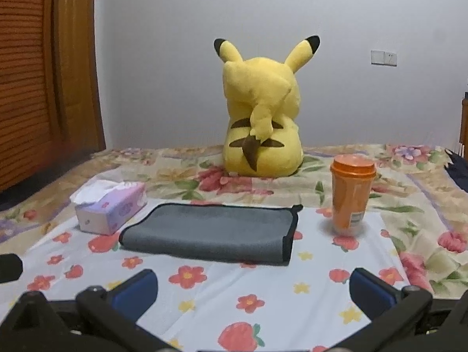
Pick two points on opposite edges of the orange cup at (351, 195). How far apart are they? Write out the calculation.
True span ≈ 6.5 cm
Edge pixels: (332, 195), (369, 195)
Span in the image = 369 − 332 = 37 px
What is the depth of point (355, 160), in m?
0.480
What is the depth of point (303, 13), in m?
1.477
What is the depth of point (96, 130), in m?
1.870
